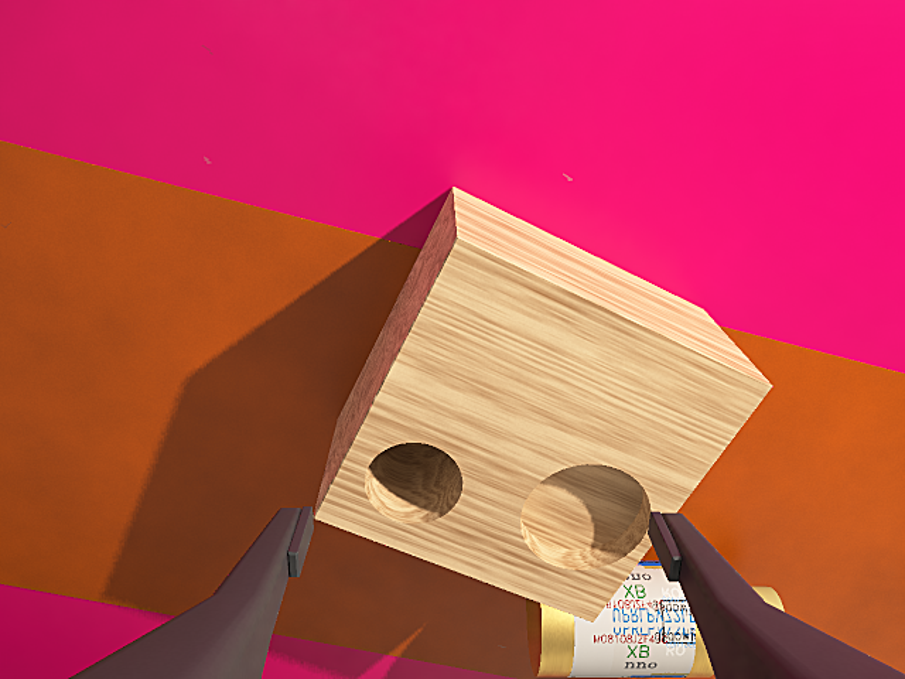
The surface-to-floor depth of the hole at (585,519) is 0.012 metres.
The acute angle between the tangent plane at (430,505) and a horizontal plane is 90°.
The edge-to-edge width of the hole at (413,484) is 0.036 metres.
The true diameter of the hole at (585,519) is 0.050 metres.
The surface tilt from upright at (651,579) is 4°.
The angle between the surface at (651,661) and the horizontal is 0°.
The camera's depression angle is 66°.
